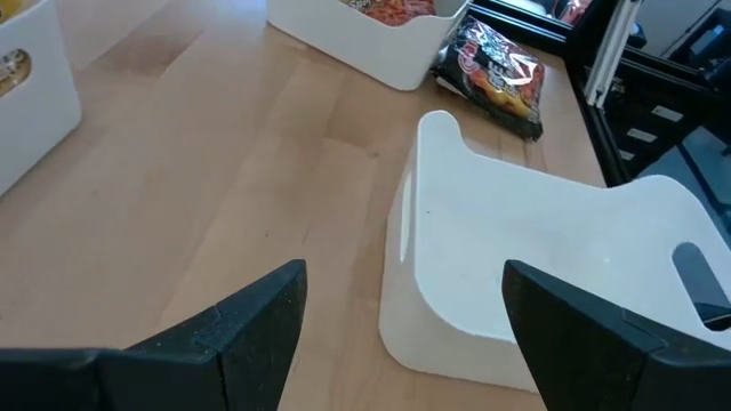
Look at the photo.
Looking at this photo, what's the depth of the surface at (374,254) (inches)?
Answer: 9.8
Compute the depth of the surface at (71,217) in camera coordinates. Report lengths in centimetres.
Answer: 20.9
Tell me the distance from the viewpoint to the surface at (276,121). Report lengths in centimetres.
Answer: 30.1
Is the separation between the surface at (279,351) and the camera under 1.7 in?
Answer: No
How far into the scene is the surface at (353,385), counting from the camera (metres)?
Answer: 0.196
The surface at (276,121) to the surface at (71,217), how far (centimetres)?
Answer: 15.3
